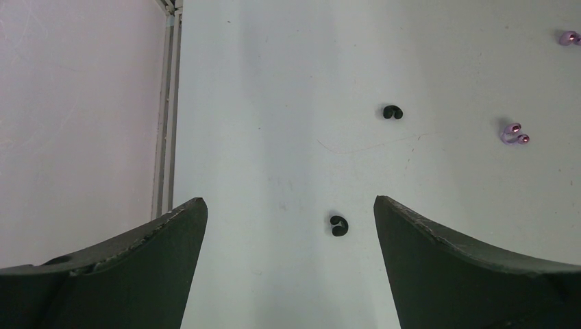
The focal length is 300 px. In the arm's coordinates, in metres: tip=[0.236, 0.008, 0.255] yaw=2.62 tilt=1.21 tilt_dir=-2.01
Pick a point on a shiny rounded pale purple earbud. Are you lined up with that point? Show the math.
Shiny rounded pale purple earbud: at (511, 137)
Spot straight below the gripper: (335, 240)
Gap right in the picture ≈ 0.231 m
Gap up in the picture ≈ 0.122 m
Picture right, in the arm's axes = (cos(yaw), sin(yaw)) = (cos(2.62), sin(2.62)) = (-0.867, 0.498)
Picture up, in the arm's axes = (-sin(yaw), cos(yaw)) = (-0.498, -0.867)
Move = gap right * picture right + gap up * picture up = 0.231 * (-0.867, 0.498) + 0.122 * (-0.498, -0.867) = (-0.261, 0.009) m
Goal = tip + move = (0.236, 0.008) + (-0.261, 0.009) = (-0.025, 0.017) m
Length of the move = sqrt((-0.261)^2 + 0.009^2) = 0.261 m
Lined up (within 0.02 m)? 0.261 >= 0.02, so no
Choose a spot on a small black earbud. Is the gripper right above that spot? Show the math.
Small black earbud: at (392, 111)
Spot straight below the gripper: (335, 240)
Gap right in the picture ≈ 0.089 m
Gap up in the picture ≈ 0.172 m
Picture right, in the arm's axes = (cos(yaw), sin(yaw)) = (cos(2.62), sin(2.62)) = (-0.867, 0.498)
Picture up, in the arm's axes = (-sin(yaw), cos(yaw)) = (-0.498, -0.867)
Move = gap right * picture right + gap up * picture up = 0.089 * (-0.867, 0.498) + 0.172 * (-0.498, -0.867) = (-0.163, -0.105) m
Goal = tip + move = (0.236, 0.008) + (-0.163, -0.105) = (0.073, -0.097) m
Length of the move = sqrt((-0.163)^2 + (-0.105)^2) = 0.194 m
Lined up (within 0.02 m)? 0.194 >= 0.02, so no
